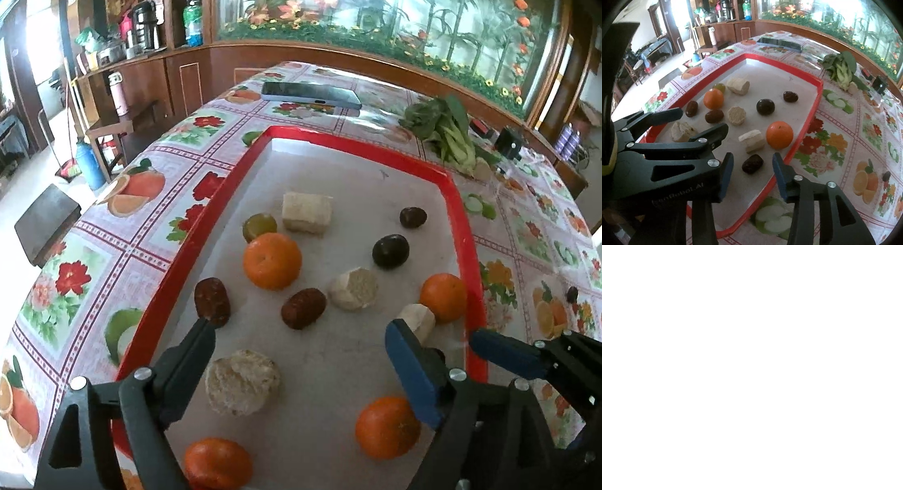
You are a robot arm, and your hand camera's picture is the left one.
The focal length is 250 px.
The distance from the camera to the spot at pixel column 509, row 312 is 6.6 in.
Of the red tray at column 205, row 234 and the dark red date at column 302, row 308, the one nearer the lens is the dark red date.
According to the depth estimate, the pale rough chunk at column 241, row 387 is 4.0 in from the camera.
